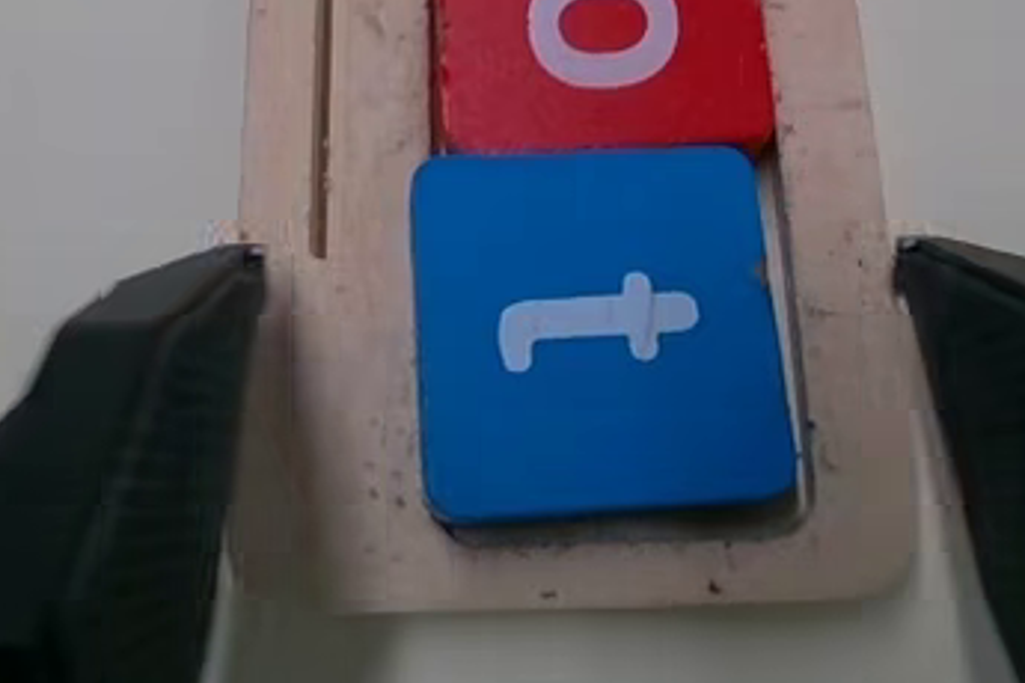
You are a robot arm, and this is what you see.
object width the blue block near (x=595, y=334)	0.028 m
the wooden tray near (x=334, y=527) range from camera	0.098 m
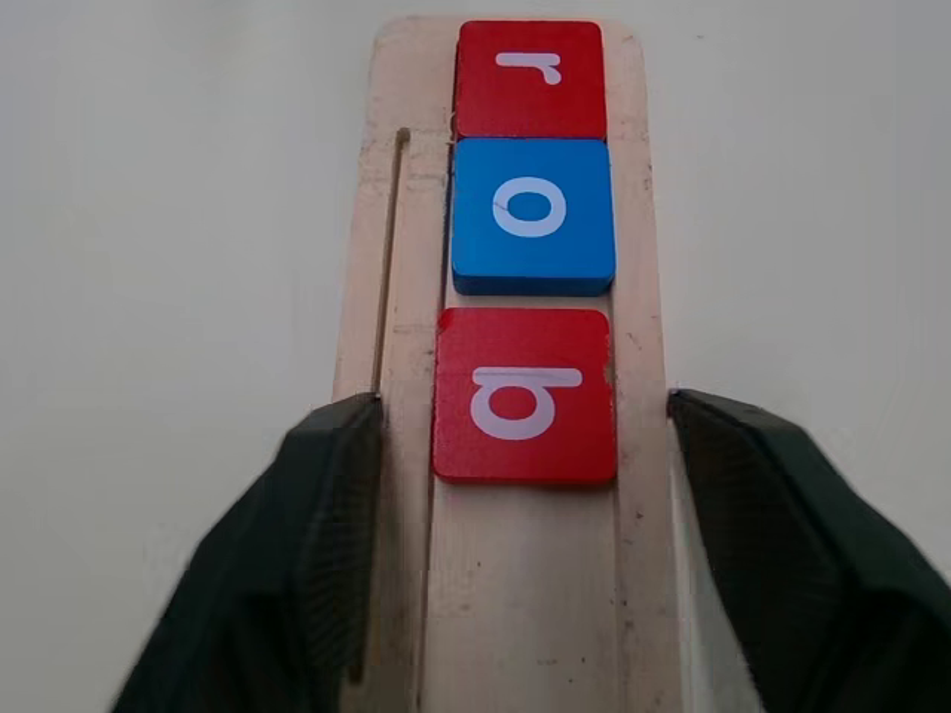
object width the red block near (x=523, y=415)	0.029 m
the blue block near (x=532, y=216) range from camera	0.106 m
